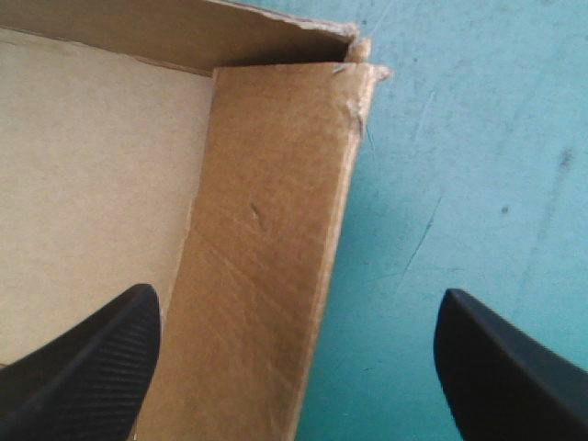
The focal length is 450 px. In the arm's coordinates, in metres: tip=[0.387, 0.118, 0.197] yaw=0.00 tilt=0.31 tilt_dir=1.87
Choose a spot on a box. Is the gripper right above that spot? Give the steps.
Box: pixel (113, 106)
Where the gripper would land: (297, 318)
Error right in the image ≈ -0.104 m
Error up in the image ≈ 0.071 m
Image right, in the arm's axes = (cos(yaw), sin(yaw)) = (cos(0.00), sin(0.00)) = (1.000, 0.000)
Image up, in the arm's axes = (-sin(yaw), cos(yaw)) = (0.000, 1.000)
Move = error right × image right + error up × image up = -0.104 × (1.000, 0.000) + 0.071 × (0.000, 1.000) = (-0.104, 0.071) m
Target = tip + move = (0.387, 0.118) + (-0.104, 0.071) = (0.283, 0.189) m
Length of the move = √((-0.104)² + 0.071²) = 0.126 m
Lined up (within 0.02 m)? 0.126 ≥ 0.02, so no
